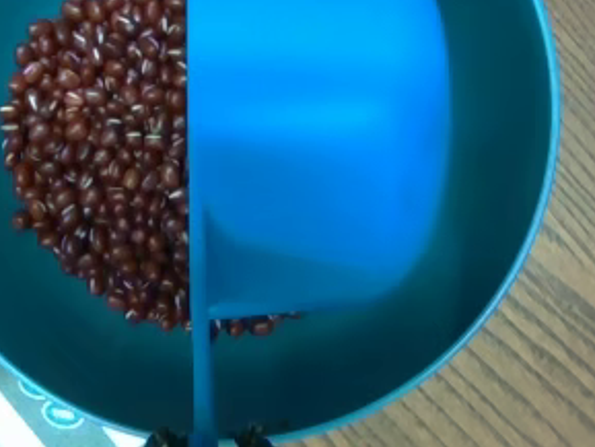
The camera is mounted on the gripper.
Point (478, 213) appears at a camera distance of 0.188 meters.
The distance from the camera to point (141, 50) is 0.210 meters.
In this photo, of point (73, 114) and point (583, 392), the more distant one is point (583, 392).
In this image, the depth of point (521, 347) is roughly 0.277 meters.
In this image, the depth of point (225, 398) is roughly 0.193 meters.
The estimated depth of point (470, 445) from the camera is 0.276 meters.
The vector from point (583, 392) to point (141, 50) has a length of 0.216 meters.
